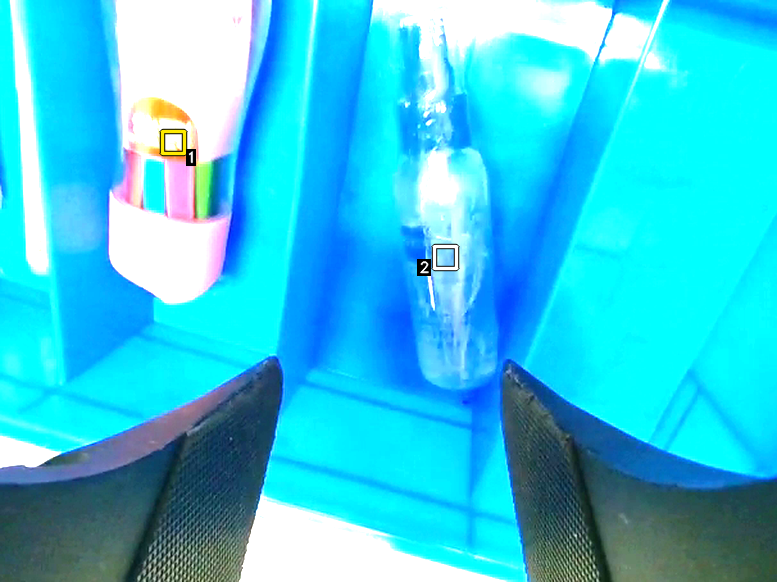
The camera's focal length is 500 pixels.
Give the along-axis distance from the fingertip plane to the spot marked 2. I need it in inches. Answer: 1.8 in
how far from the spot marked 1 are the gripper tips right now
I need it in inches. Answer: 4.0 in
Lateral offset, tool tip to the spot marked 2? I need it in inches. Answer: 0.7 in to the right
